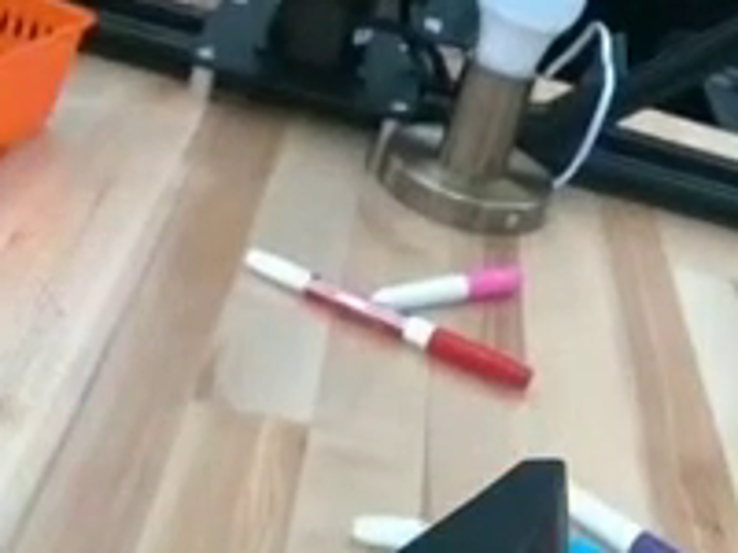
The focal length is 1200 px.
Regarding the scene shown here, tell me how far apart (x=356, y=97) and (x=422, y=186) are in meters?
0.088

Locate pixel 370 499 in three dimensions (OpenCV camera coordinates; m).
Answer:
(0.002, 0.079, 0.436)

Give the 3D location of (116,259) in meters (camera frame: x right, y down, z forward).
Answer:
(-0.100, -0.006, 0.538)

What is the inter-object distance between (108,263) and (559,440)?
7.87 inches

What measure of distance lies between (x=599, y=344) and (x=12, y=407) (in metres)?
0.258

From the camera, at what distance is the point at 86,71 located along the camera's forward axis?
2.276 feet

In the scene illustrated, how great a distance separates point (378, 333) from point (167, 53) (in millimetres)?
264

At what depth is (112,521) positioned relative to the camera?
0.405 metres

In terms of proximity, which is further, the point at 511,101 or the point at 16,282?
the point at 511,101

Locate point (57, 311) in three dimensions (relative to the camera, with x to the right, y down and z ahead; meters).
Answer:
(-0.114, 0.014, 0.498)

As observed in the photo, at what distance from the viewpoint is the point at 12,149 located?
1.971 ft

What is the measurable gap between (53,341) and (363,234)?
0.177 metres

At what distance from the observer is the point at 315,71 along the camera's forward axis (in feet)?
2.345

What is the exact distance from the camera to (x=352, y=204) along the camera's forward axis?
63.5cm

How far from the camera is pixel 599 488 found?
18.50 inches

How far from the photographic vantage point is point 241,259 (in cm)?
56.1

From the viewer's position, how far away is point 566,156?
2.267ft

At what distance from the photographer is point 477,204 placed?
638 millimetres

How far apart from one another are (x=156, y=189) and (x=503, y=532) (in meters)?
0.527

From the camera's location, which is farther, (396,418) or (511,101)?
(511,101)
